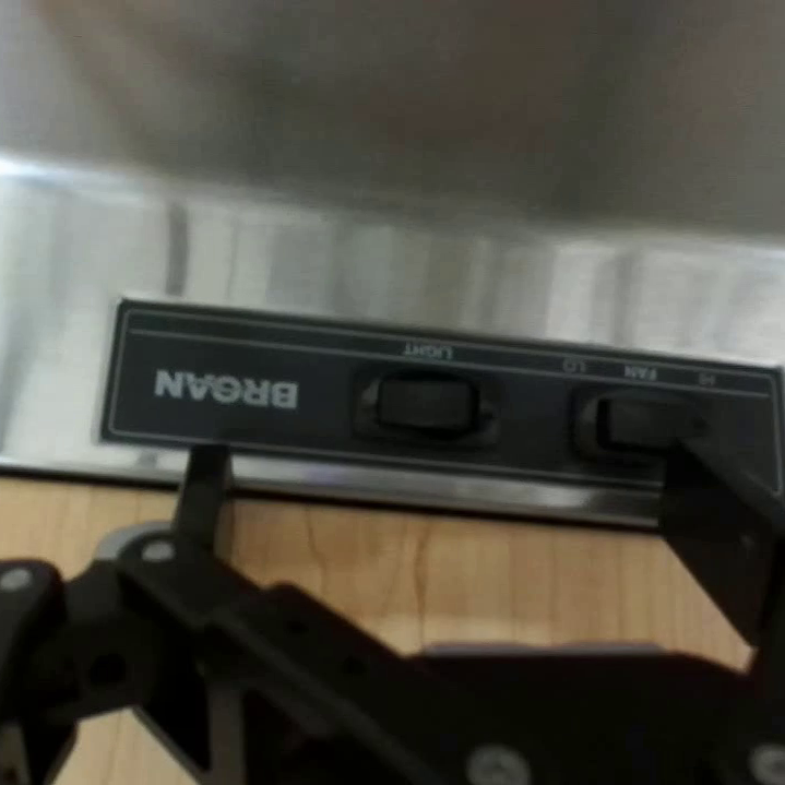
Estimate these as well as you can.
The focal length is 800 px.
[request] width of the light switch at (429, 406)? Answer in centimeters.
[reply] 1.3 cm
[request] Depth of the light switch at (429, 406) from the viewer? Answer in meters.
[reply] 0.166 m
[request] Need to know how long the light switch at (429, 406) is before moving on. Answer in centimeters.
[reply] 2.1 cm
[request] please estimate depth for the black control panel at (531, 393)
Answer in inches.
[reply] 6.7 in
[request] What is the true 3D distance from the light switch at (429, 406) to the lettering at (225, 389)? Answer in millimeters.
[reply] 42 mm
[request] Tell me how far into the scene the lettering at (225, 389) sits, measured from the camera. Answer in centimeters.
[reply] 16.5 cm
